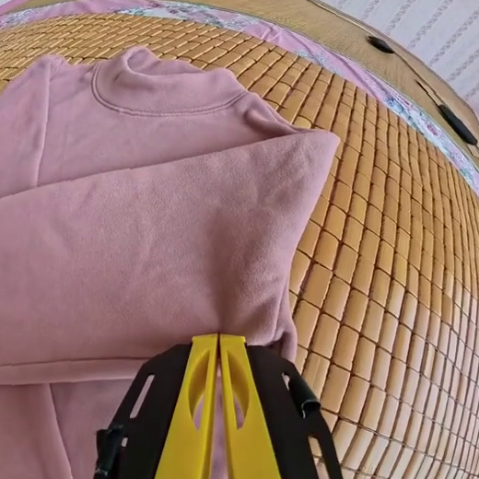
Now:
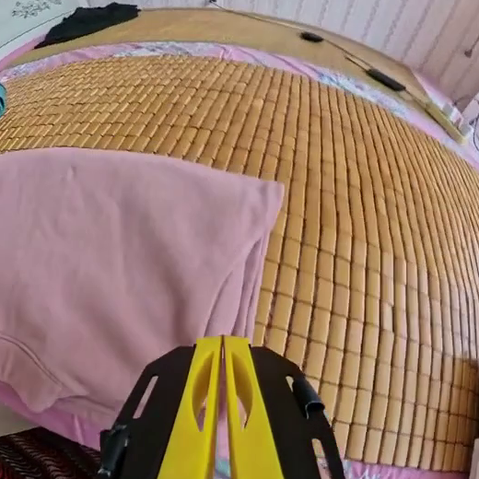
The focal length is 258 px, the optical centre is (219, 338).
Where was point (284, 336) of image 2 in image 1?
out of view
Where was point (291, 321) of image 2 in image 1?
out of view
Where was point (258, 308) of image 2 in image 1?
out of view
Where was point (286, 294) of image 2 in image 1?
out of view
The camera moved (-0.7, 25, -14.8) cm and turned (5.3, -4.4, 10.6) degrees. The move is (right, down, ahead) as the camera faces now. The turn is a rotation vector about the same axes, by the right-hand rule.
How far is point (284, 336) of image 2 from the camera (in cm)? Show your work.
Match in image 1: out of view, so can't triangulate
Estimated depth: about 32.8 cm
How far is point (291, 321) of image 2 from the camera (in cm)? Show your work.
Match in image 1: out of view, so can't triangulate
Estimated depth: about 33.5 cm
